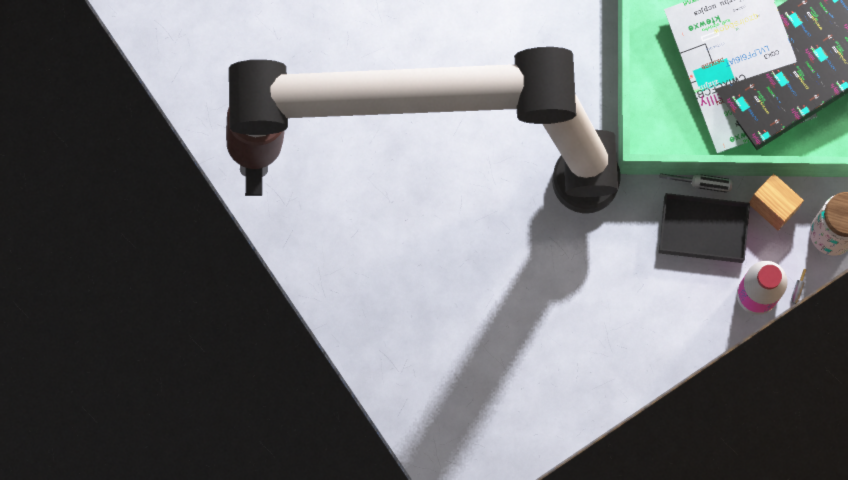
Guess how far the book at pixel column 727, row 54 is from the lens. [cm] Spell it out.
three hundred forty-five centimetres
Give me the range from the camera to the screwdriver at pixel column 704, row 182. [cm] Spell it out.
three hundred forty-four centimetres
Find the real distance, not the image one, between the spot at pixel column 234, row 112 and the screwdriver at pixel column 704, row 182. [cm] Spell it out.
seventy-three centimetres
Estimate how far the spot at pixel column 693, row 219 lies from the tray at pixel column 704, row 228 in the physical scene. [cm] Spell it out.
two centimetres
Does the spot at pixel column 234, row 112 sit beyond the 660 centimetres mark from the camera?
no
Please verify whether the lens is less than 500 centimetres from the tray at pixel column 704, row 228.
yes
